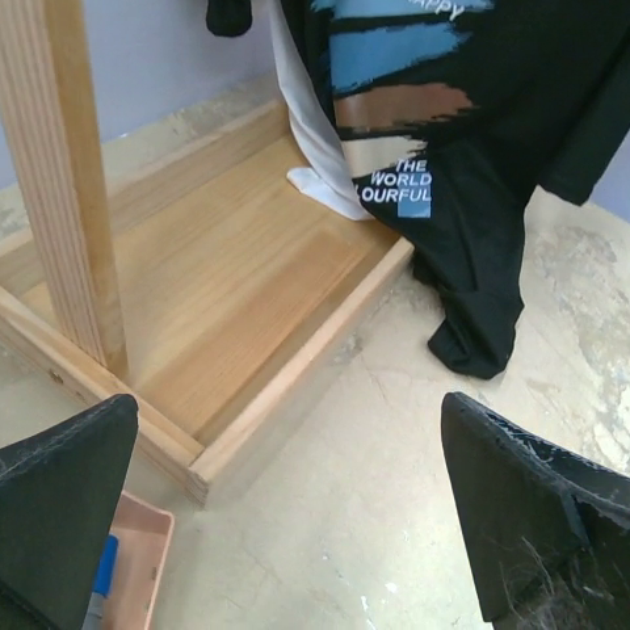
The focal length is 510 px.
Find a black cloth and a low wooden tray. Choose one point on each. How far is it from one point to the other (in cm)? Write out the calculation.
Black cloth: at (498, 99), depth ≈ 46.1 cm
Low wooden tray: at (192, 289), depth ≈ 44.5 cm
Gap in the image plane ≈ 32.4 cm
Depth gap = 46.1 - 44.5 = 1.6 cm
Straight-line distance = sqrt(gap in the image plane^2 + depth gap^2) = sqrt(32.4^2 + 1.6^2) = 32.4 cm
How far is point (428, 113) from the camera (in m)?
0.479
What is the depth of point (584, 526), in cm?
7.2
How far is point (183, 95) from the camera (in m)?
0.609
